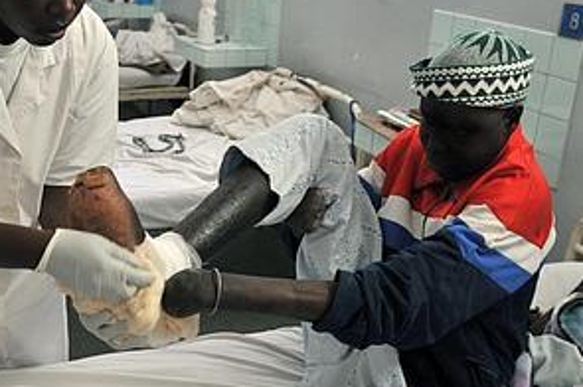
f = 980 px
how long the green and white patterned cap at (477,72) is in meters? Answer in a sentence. Judging from the image, the green and white patterned cap at (477,72) is about 0.20 m long.
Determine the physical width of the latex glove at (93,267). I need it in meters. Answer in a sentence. From the image, the width of the latex glove at (93,267) is estimated at 0.10 m.
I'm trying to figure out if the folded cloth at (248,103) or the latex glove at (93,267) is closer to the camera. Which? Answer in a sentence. Comparing the folded cloth at (248,103) with the latex glove at (93,267), the nearer to the camera is the latex glove.
